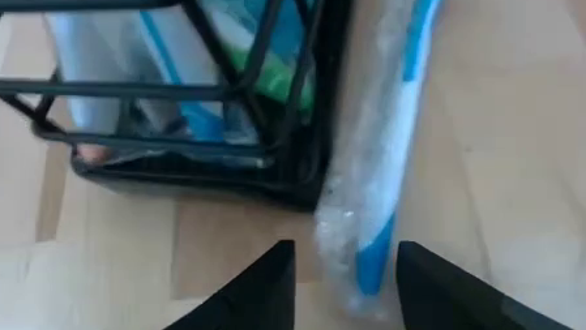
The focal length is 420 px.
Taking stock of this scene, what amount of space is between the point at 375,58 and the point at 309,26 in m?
0.04

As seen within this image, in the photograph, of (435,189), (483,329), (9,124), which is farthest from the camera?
(9,124)

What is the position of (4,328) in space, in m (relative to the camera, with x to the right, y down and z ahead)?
(-0.091, 0.052, 0.134)

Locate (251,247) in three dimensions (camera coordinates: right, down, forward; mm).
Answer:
(-12, 24, 124)

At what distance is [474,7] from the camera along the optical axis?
0.14m

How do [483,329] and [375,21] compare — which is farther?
[375,21]

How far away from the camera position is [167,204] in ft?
0.45

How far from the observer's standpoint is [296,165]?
116mm

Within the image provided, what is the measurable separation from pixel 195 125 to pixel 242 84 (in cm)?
2.7

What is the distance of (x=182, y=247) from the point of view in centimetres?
13.0

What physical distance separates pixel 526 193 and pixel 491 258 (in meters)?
0.02

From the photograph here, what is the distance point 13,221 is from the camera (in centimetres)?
15.2

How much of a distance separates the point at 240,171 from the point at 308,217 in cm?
2.4

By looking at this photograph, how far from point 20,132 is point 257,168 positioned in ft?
0.37

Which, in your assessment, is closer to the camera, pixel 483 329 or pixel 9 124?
pixel 483 329

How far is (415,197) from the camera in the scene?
11.8 cm

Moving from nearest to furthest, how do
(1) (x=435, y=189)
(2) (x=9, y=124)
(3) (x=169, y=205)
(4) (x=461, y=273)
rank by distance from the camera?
(4) (x=461, y=273), (1) (x=435, y=189), (3) (x=169, y=205), (2) (x=9, y=124)

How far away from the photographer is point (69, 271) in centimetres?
13.7

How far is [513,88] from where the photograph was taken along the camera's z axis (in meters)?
0.12

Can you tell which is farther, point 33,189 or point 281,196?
point 33,189

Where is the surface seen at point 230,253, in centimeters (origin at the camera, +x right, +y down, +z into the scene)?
(-1.8, 2.6, 12.5)

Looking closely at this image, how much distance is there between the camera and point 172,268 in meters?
0.13

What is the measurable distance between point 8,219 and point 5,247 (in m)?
0.01
